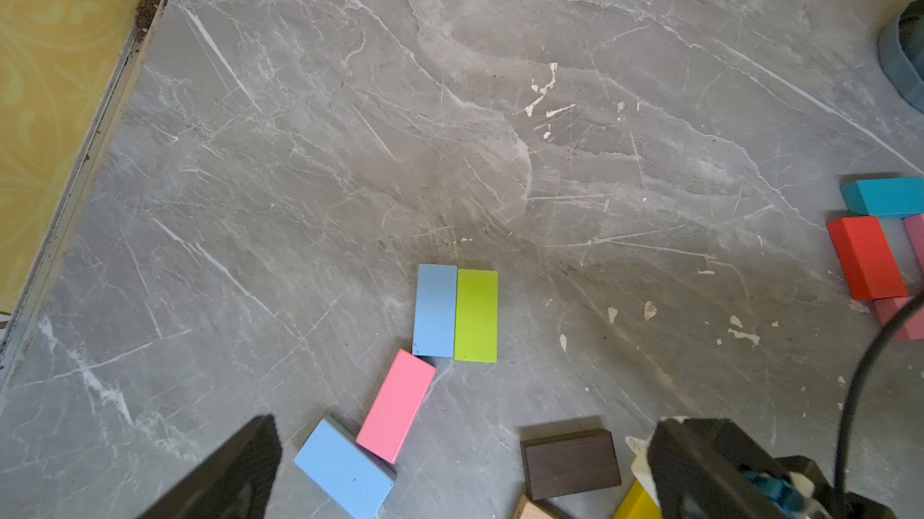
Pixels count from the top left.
Q1. which is further from the gripper's fingertips, the red block seen at (874, 277) or the pink block seen at (398, 400)? give the object's name. Answer in JSON.
A1. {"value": "red block"}

Q2. Hey, can you tell whether the gripper is left or right of the lime-green block seen at (478, 284) in this picture? Answer in JSON.
A2. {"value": "left"}

Q3. In the image, should the light blue block seen at (341, 467) move up or down to reach the lime-green block seen at (478, 284)? Answer in JSON.
A3. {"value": "up"}

